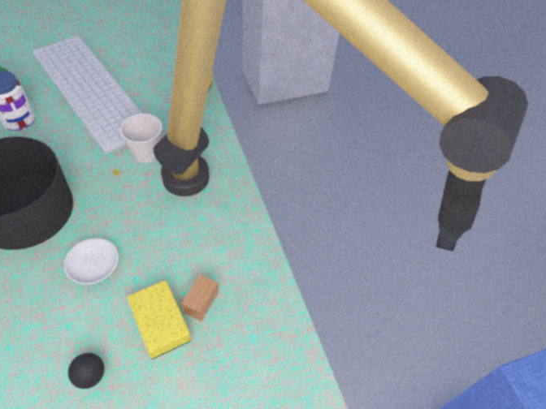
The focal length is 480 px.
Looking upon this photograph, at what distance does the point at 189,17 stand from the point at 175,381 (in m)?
0.581

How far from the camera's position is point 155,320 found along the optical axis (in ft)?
2.712

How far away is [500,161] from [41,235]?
0.816 m

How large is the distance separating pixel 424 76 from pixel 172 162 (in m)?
0.561

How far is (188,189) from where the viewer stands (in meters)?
1.013

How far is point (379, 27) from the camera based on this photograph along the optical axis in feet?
1.751

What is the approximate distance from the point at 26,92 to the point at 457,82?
1067 millimetres

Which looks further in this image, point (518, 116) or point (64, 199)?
point (64, 199)

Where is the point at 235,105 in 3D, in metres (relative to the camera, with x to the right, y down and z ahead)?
(-0.195, -0.507, 2.459)

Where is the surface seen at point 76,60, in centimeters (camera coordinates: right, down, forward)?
(-51.6, -37.9, 125.5)

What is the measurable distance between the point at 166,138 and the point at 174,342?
38.9cm

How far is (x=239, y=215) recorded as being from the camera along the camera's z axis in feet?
3.330

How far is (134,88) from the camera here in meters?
1.228

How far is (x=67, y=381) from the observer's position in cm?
79.7

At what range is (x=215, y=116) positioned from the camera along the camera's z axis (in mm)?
1186

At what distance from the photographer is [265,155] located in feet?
7.451

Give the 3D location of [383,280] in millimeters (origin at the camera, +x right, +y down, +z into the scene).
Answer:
(442, 303, 1916)

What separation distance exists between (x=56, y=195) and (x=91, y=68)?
47.2cm

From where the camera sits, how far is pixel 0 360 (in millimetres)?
810
